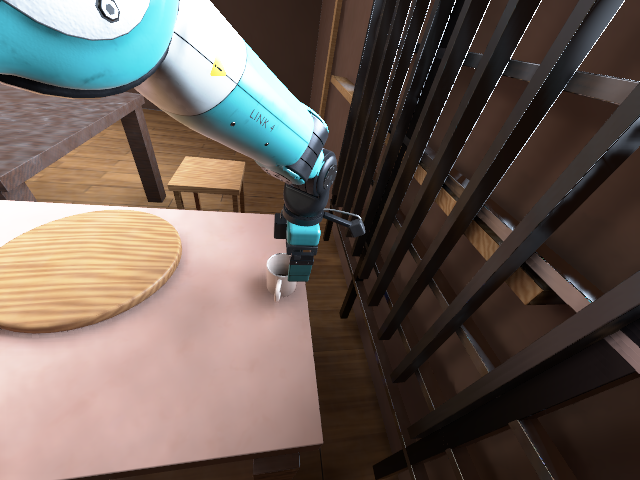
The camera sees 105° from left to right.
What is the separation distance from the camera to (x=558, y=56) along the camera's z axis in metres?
0.328

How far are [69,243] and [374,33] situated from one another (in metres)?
1.251

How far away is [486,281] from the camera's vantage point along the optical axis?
425 millimetres

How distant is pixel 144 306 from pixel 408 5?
1.115 meters

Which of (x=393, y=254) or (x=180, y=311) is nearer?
(x=180, y=311)

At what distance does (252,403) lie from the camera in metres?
0.443

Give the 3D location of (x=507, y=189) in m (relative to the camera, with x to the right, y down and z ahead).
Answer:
(0.417, -0.112, 0.552)

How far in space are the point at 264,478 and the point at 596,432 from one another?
1.837ft

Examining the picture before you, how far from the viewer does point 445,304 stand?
22.65 inches

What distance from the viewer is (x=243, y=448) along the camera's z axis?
1.298ft

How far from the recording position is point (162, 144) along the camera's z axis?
2728mm

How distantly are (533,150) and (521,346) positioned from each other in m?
0.400

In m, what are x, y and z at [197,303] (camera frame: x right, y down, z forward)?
(-0.283, 0.147, 0.572)

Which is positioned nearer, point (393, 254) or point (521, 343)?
point (521, 343)

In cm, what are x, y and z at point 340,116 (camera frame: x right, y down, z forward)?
(15.9, -95.5, 191.8)

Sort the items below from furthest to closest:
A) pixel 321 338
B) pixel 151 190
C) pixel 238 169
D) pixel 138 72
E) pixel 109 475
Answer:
pixel 151 190, pixel 238 169, pixel 321 338, pixel 109 475, pixel 138 72

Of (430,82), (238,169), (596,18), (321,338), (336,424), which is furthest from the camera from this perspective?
(238,169)

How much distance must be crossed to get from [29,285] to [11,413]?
24.3cm

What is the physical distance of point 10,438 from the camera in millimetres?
363

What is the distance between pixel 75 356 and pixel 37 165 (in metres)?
0.830

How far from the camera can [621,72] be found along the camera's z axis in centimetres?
37.7

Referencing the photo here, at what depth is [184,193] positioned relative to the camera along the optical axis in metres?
2.109

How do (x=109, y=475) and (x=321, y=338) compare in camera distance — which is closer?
(x=109, y=475)
